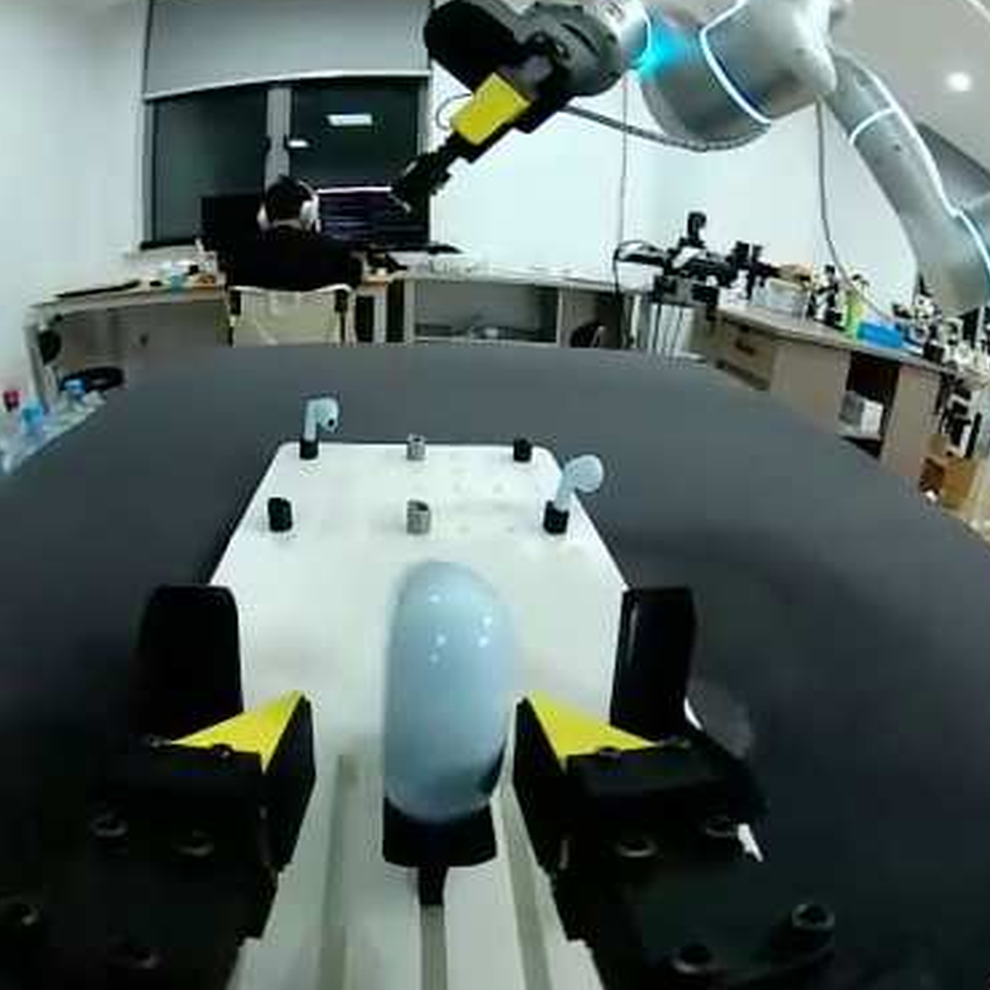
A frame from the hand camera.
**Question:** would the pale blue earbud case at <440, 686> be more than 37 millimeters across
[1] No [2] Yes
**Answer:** 1

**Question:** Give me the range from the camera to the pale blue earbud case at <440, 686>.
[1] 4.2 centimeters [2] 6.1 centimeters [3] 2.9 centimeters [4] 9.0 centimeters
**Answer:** 4

